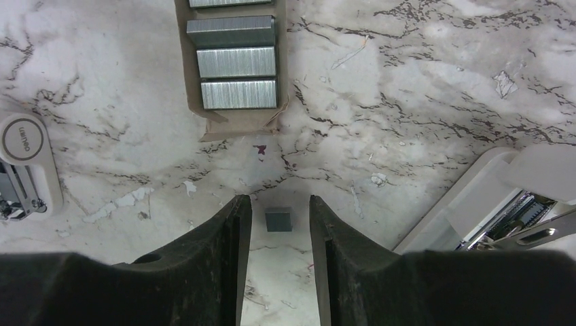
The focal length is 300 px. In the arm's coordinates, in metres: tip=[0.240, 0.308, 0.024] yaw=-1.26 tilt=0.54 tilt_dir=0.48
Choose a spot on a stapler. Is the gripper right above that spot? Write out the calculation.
Stapler: pixel (30, 191)
Spot straight below the gripper: (282, 193)
Offset right in the picture ≈ -0.135 m
Offset up in the picture ≈ 0.002 m
Picture right, in the arm's axes = (cos(yaw), sin(yaw)) = (cos(-1.26), sin(-1.26)) = (0.306, -0.952)
Picture up, in the arm's axes = (-sin(yaw), cos(yaw)) = (0.952, 0.306)
Move = offset right · picture right + offset up · picture up = -0.135 · (0.306, -0.952) + 0.002 · (0.952, 0.306) = (-0.039, 0.129) m
Goal = tip + move = (0.240, 0.308) + (-0.039, 0.129) = (0.201, 0.437) m
Length of the move = √((-0.039)² + 0.129²) = 0.135 m
Lined up (within 0.02 m)? 0.135 ≥ 0.02, so no
